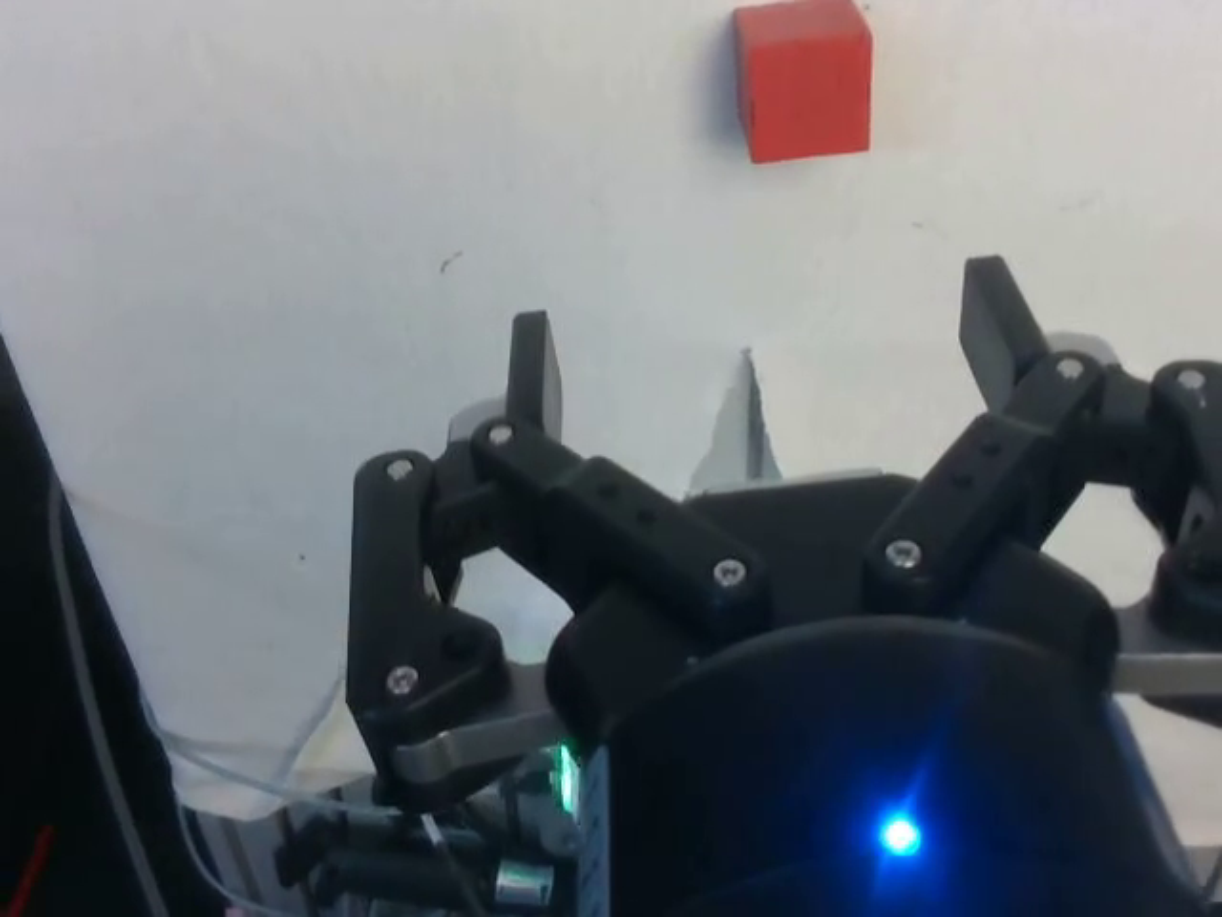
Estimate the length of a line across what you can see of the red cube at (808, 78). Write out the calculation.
True size ≈ 5.1 cm
Edge pixels: (740, 83), (869, 75)
Size in pixels = √((869 − 740)² + (83 − 75)²) = 129 px
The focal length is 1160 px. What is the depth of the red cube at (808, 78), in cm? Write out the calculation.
Distance from the camera = focal length × true size / size in pixels = 1160 × 5.1 / 129 = 45.9 cm
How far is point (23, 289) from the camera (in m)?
0.574
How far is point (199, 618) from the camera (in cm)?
70.7
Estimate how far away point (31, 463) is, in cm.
97.6
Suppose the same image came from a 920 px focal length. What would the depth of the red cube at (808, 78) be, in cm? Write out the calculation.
Distance from the camera = focal length × true size / size in pixels = 920 × 5.1 / 129 = 36.4 cm
